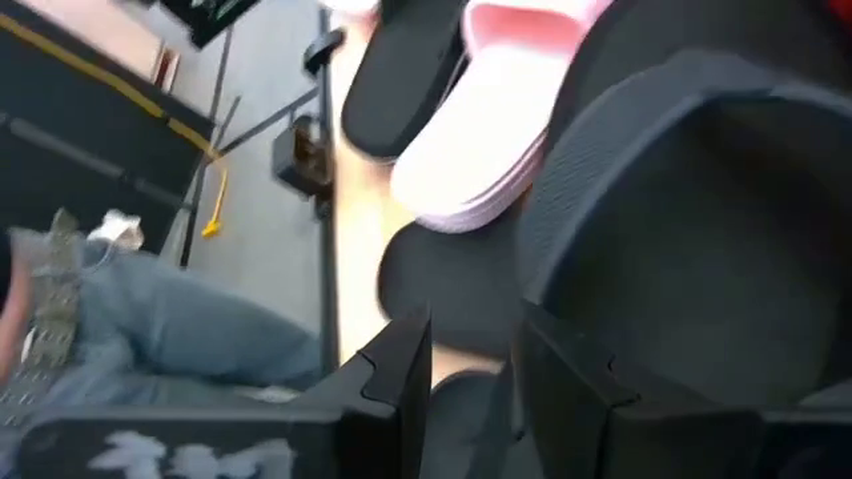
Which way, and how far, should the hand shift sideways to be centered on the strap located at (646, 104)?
5.2 centimetres to the right.
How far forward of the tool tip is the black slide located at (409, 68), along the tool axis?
26.3 centimetres.
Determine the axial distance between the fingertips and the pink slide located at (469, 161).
15.8 centimetres.
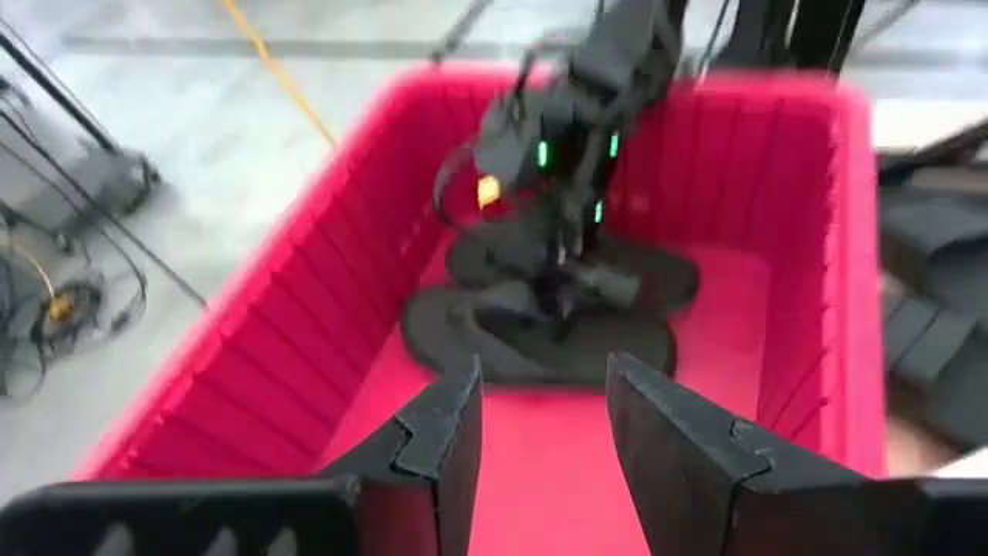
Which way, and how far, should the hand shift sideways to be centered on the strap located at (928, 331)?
33.9 centimetres to the right.
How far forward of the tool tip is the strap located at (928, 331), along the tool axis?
26.9 centimetres.
